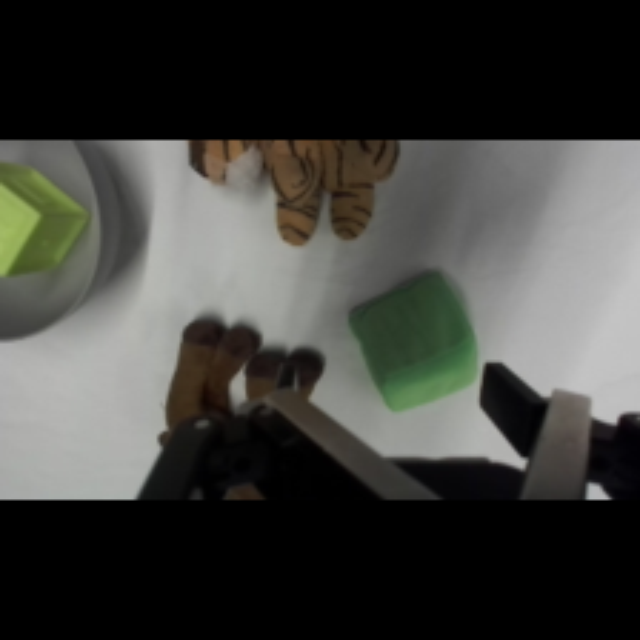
Depth ordering question: the brown toy at [230, 375] in front of the grey bowl at [115, 235] relative to the camera? No
the depth at the green triangle at [415, 338]? Roughly is fine. The depth is 25 centimeters.
The yellow-green block at [35, 218] and the white table at [572, 230]: which is further from the camera? The white table is further away.
Tell me the distance from the viewpoint to the striped toy at [307, 178]. Roughly is fine. The camera is 19 centimeters from the striped toy at [307, 178].
What distance is point [487, 252] from the camera at? Roughly is fine. It's about 27 centimeters away.
I'd like to know the distance between the brown toy at [230, 375] and the striped toy at [307, 178]. Roughly is fine. Around 17 centimeters, point to point.
